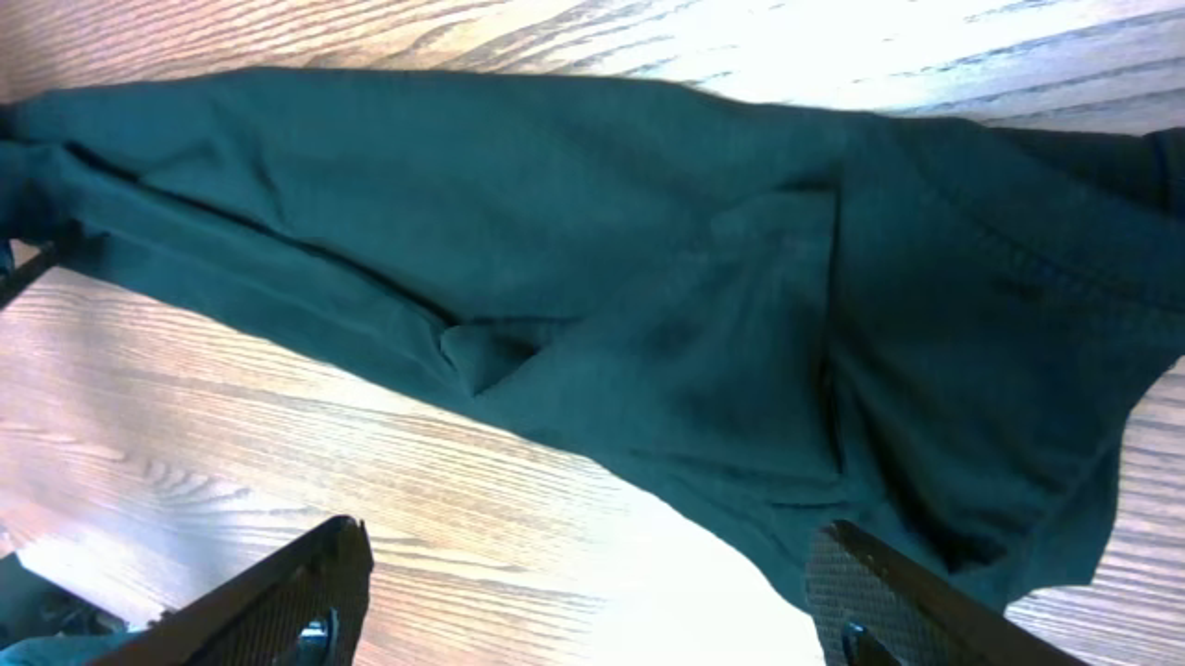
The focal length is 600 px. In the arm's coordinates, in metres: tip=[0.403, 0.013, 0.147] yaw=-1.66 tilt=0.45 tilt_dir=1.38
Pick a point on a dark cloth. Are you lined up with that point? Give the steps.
Dark cloth: pixel (821, 311)
Spot straight below the gripper: (751, 311)
Error right in the image ~ 0.021 m
Error up in the image ~ 0.003 m
Image right, in the arm's axes = (cos(yaw), sin(yaw)) = (cos(-1.66), sin(-1.66)) = (-0.089, -0.996)
Image up, in the arm's axes = (-sin(yaw), cos(yaw)) = (0.996, -0.089)
Move = error right * image right + error up * image up = 0.021 * (-0.089, -0.996) + 0.003 * (0.996, -0.089) = (0.001, -0.021) m
Goal = tip + move = (0.403, 0.013) + (0.001, -0.021) = (0.404, -0.008) m
Length of the move = sqrt(0.001**2 + (-0.021)**2) = 0.021 m
Lined up (within 0.02 m)? 0.021 >= 0.02, so no
